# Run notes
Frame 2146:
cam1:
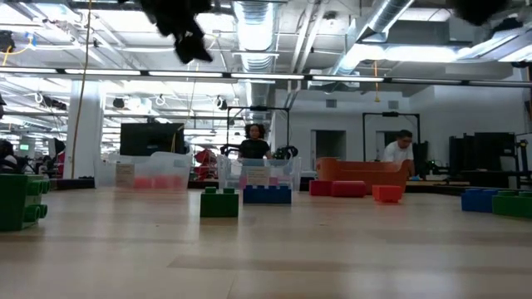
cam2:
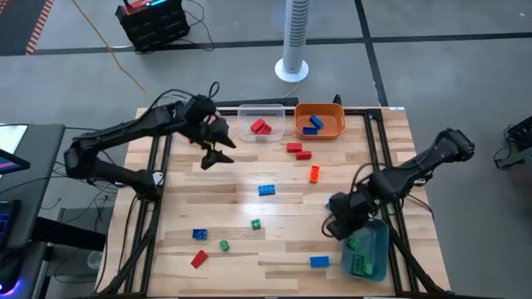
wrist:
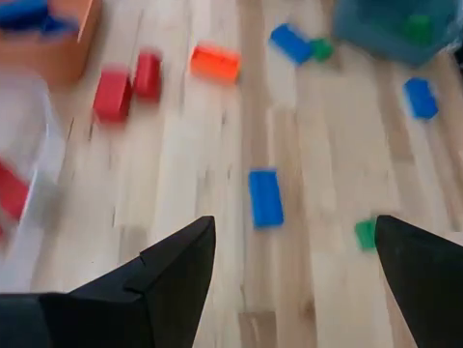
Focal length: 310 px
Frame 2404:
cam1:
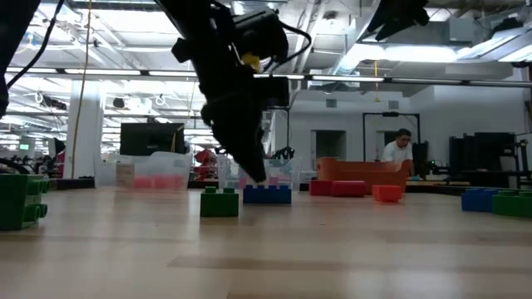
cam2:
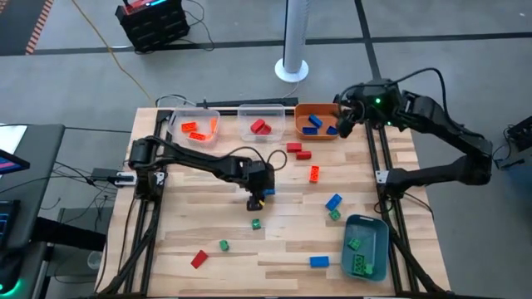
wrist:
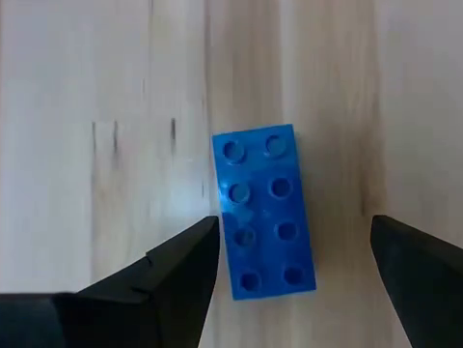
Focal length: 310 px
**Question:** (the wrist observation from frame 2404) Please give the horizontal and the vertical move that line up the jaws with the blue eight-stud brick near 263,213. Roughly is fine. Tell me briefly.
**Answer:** The offset is 11mm to the left and 4mm up.

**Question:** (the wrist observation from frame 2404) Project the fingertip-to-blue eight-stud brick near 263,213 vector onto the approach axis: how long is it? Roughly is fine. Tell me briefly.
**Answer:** Approximately 8mm.

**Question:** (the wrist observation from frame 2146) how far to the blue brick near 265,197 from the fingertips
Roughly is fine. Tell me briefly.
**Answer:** I estimate 245mm.

